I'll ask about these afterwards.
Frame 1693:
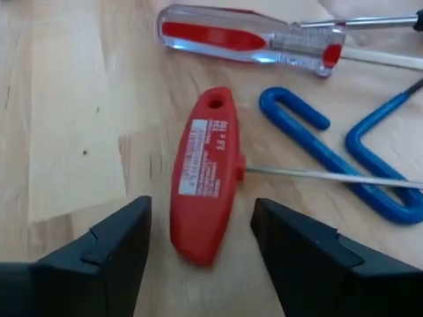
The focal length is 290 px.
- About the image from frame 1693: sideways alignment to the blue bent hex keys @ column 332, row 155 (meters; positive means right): 0.050
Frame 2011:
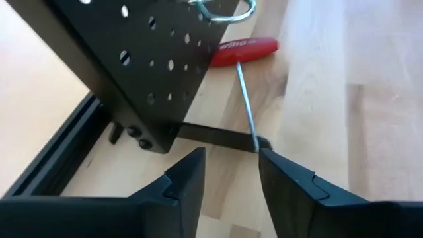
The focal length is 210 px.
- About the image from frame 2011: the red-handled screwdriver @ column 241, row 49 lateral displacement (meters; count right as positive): 0.016
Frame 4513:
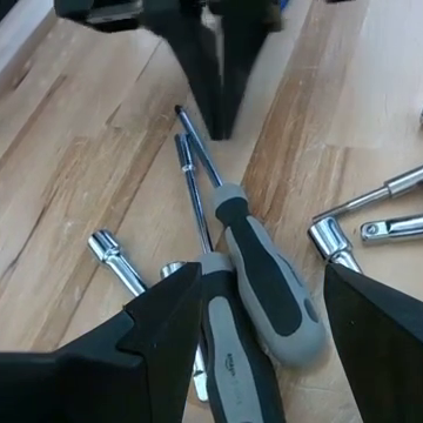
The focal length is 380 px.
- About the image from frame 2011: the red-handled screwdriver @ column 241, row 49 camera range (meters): 0.199
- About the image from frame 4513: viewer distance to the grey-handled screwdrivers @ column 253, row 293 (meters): 0.176
